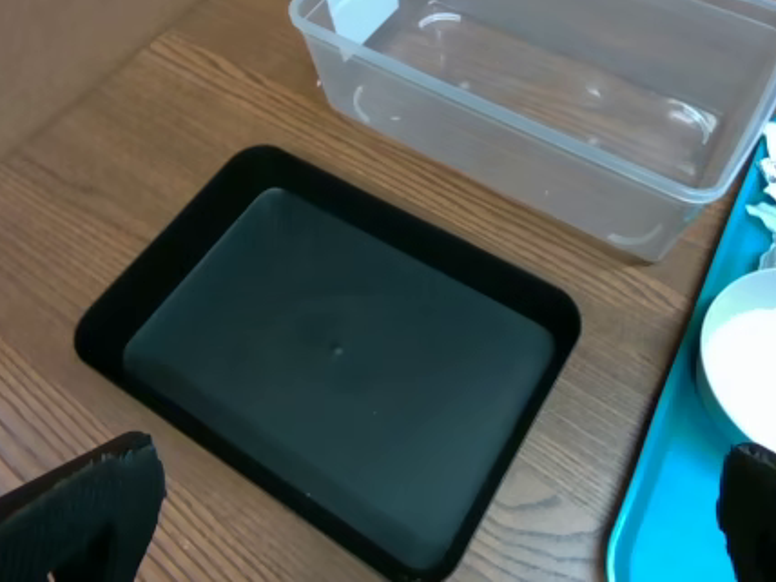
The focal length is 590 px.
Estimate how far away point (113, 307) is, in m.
0.379
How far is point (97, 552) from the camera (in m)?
0.081
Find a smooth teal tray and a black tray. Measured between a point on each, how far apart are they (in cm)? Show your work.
Smooth teal tray: pixel (668, 546), depth ≈ 32.5 cm
Black tray: pixel (345, 347), depth ≈ 39.0 cm
Gap across the image ≈ 21.5 cm
Depth gap = 39.0 - 32.5 = 6.5 cm
Distance = √(gap across the image² + depth gap²) = √(21.5² + 6.5²) = 22.5 cm
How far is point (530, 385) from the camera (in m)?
0.373
